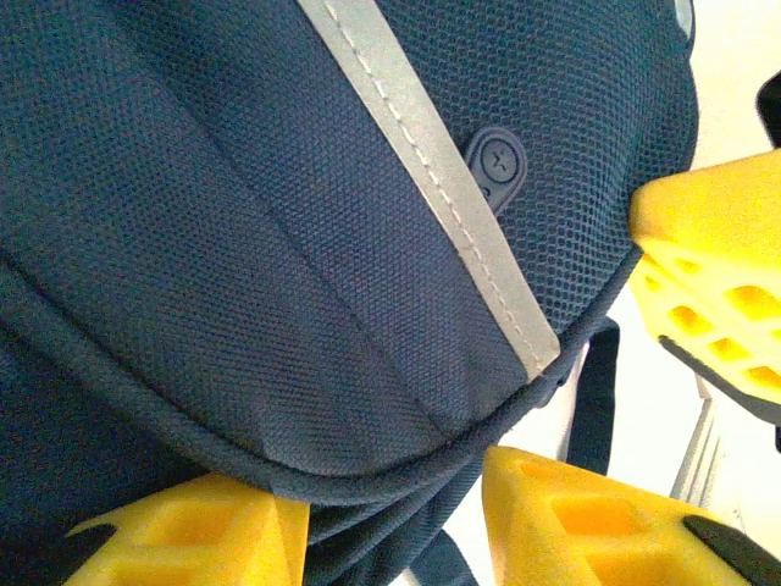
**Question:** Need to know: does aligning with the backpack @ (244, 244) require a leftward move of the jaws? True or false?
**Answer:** true

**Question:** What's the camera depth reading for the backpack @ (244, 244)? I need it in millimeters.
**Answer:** ~67 millimeters

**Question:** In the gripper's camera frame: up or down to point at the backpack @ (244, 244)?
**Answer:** up

